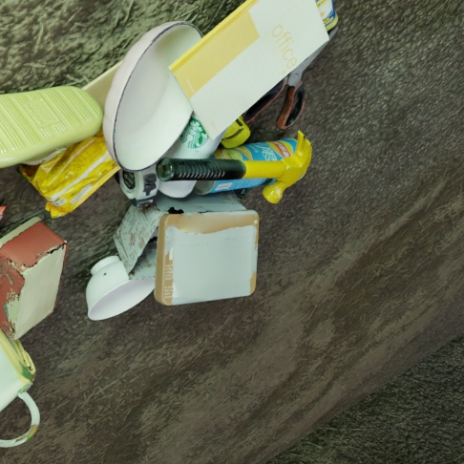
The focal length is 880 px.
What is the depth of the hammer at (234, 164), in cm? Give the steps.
Edges: (158, 184), (312, 152)
Real span across the view: about 21.9 cm
Span in pixels = sqrt((312 - 158)^2 + (184 - 152)^2) = 157 px
Depth = focal length * real span / span in pixels = 880 * 21.9 / 157 = 122.8 cm
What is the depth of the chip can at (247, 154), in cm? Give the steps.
Edges: (196, 192), (298, 142)
Real span across the view: about 17.5 cm
Span in pixels = sqrt((298 - 196)^2 + (192 - 142)^2) = 114 px
Depth = focal length * real span / span in pixels = 880 * 17.5 / 114 = 135.1 cm
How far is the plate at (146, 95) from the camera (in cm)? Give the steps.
Edges: (159, 25), (141, 170)
Real span across the view: about 17.5 cm
Span in pixels = sqrt((159 - 141)^2 + (170 - 25)^2) = 146 px
Depth = focal length * real span / span in pixels = 880 * 17.5 / 146 = 105.5 cm
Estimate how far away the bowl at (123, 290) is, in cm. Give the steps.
Edges: (86, 288), (154, 288)
Real span across the view: about 10.6 cm
Span in pixels = 154 - 86 = 68 px
Depth = focal length * real span / span in pixels = 880 * 10.6 / 68 = 137.2 cm
